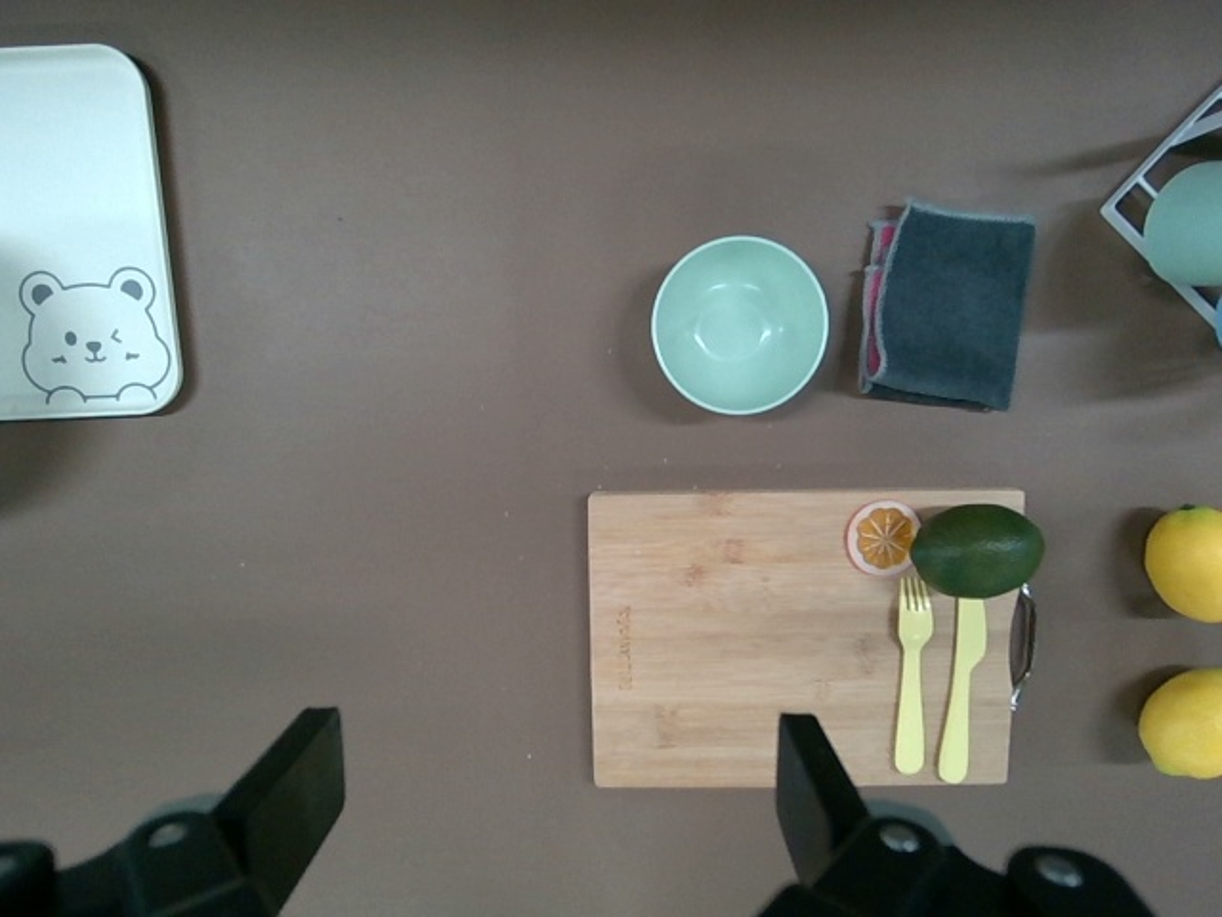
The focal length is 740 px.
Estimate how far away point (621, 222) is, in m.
0.552
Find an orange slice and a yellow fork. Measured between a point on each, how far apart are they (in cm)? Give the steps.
Orange slice: pixel (881, 533), depth: about 55.4 cm
Yellow fork: pixel (913, 625), depth: about 55.8 cm
Offset across the image: about 7.5 cm
Depth offset = 55.8 - 55.4 = 0.4 cm
Straight-line distance = sqrt(offset across the image^2 + depth offset^2) = sqrt(7.5^2 + 0.4^2) = 7.5 cm
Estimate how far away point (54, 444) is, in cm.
58.3
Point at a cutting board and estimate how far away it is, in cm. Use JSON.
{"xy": [736, 619], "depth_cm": 57.2}
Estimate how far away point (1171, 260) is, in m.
0.491
